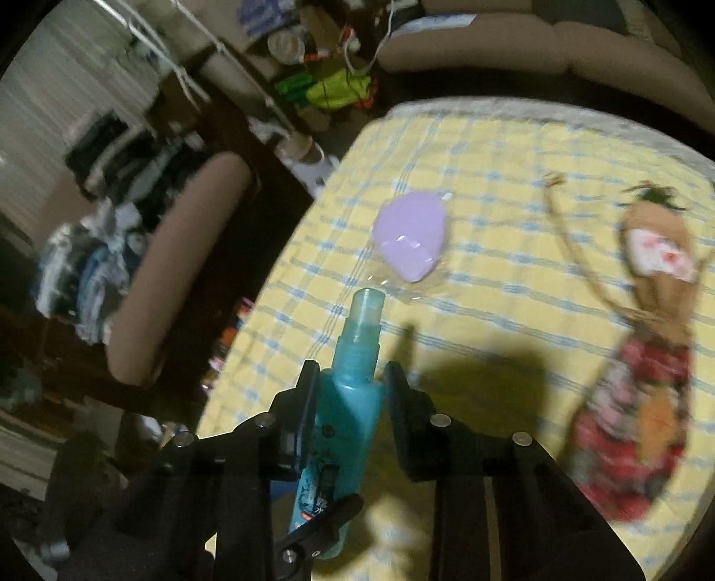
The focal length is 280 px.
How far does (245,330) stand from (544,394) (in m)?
0.288

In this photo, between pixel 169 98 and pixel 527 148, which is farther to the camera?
pixel 169 98

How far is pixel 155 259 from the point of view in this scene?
59.1cm

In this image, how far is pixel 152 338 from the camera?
586 mm

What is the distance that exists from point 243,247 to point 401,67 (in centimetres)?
77.0

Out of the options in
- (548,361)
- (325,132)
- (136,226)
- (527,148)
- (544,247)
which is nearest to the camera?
(548,361)

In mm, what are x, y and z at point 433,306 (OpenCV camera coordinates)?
(62, 7, 202)

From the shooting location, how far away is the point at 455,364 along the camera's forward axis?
17.7 cm

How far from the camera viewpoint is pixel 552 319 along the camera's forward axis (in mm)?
154

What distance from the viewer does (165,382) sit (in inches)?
25.12

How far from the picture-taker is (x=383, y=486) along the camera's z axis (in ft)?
0.527

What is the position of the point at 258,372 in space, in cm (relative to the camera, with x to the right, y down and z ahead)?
(-9.3, 7.6, 25.8)

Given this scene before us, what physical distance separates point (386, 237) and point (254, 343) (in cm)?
17.0

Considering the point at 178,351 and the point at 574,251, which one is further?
the point at 178,351

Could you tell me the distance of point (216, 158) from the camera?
2.158 ft

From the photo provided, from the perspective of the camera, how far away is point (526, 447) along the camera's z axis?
0.209ft

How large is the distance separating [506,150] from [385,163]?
0.145 meters

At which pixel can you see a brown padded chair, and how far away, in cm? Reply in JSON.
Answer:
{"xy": [179, 268], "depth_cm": 61.9}
